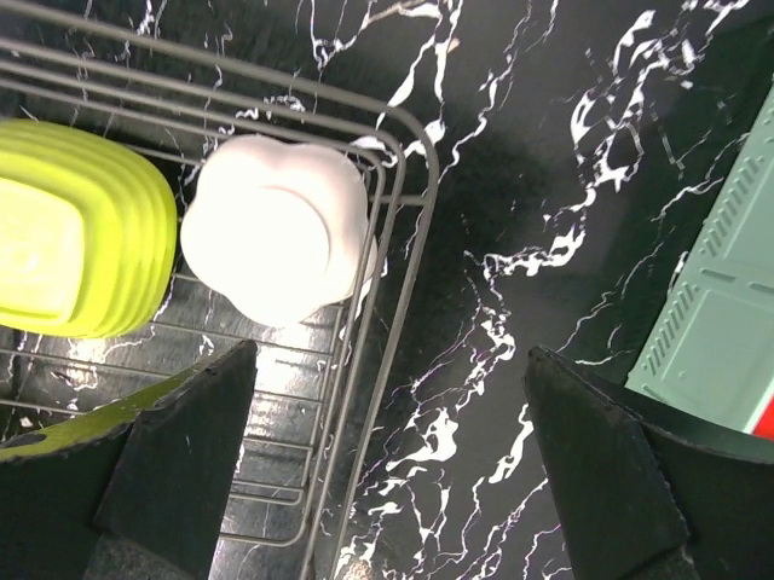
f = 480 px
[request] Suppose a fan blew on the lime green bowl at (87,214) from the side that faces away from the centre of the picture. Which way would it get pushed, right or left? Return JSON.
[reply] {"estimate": "right"}
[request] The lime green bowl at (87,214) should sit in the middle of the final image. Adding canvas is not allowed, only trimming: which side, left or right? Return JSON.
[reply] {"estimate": "right"}
